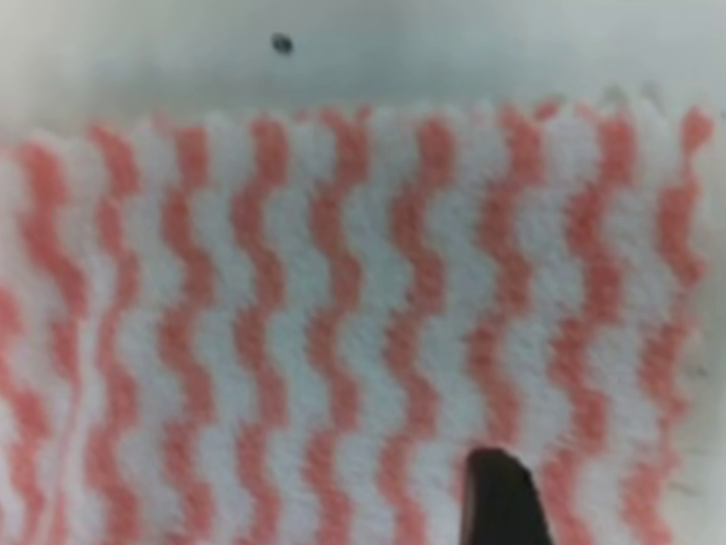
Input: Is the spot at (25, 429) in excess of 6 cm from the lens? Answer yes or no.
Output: Yes.
